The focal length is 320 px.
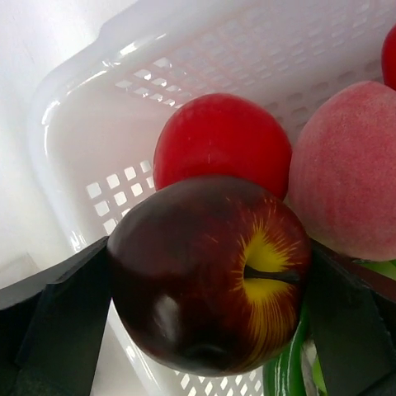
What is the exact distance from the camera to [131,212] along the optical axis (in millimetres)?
122

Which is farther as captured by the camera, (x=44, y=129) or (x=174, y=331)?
(x=44, y=129)

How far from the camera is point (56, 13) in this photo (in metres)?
0.24

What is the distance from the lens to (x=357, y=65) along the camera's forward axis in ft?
0.60

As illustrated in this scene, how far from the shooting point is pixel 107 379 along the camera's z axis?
0.35 m

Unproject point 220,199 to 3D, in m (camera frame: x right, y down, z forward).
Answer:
(0.008, 0.001, 0.112)

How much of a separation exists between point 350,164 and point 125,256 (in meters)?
0.09

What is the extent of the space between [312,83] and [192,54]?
93mm

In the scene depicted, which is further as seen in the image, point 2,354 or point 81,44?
point 81,44

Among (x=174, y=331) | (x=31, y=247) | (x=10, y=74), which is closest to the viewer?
(x=174, y=331)

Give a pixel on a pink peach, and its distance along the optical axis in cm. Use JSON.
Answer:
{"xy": [376, 169], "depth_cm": 11.8}

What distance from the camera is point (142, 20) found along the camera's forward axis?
0.12 metres

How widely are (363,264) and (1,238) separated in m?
0.33

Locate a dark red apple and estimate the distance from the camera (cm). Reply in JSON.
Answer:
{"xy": [207, 264], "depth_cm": 10.1}

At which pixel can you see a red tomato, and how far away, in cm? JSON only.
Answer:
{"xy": [219, 148], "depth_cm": 15.1}

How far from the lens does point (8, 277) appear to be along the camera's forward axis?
0.35 meters

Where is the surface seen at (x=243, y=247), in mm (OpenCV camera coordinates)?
(15, 16, 106)

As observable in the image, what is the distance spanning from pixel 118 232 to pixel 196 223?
0.107ft

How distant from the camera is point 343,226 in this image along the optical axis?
0.423ft

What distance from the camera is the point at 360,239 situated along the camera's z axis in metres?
0.13
